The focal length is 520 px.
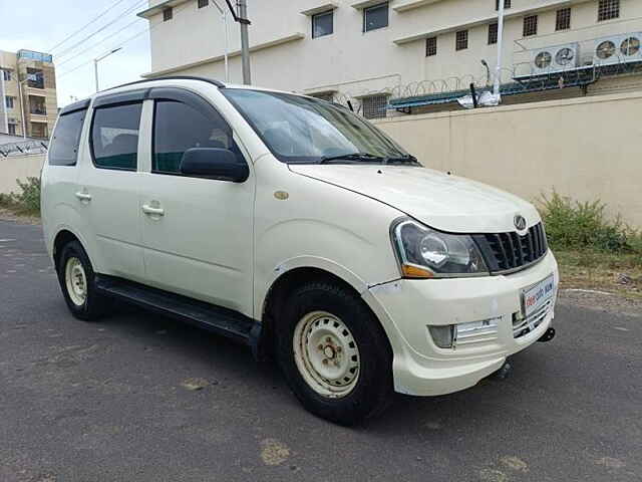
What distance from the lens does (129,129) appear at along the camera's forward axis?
407 centimetres

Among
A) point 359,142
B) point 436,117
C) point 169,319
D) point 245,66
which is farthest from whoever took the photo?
point 245,66

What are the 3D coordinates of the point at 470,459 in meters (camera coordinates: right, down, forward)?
(0.75, 1.09, 2.60)

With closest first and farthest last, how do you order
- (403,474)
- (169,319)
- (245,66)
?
(403,474), (169,319), (245,66)

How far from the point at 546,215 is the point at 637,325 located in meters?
4.05

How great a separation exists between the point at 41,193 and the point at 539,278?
465cm

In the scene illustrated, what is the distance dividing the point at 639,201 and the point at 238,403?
7242mm

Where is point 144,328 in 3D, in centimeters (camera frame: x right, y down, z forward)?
(-157, 78, 466)

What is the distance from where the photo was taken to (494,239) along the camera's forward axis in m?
2.70

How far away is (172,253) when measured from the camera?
3646 mm

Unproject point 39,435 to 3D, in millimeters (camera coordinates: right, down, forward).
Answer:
(-1533, 1057, 2848)

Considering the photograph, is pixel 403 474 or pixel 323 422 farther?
pixel 323 422

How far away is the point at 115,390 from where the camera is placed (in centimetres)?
340

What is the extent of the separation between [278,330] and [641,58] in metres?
16.9

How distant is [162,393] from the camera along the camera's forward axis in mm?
3357

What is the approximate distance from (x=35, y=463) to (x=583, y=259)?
691cm

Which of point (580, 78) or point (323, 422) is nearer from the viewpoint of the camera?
point (323, 422)

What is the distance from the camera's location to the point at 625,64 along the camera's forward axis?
16.0 m

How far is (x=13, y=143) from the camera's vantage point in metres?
35.5

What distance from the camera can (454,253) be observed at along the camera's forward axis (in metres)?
2.55

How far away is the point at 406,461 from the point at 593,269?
5.33 m

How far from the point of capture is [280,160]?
309 cm

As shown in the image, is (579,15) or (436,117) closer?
(436,117)
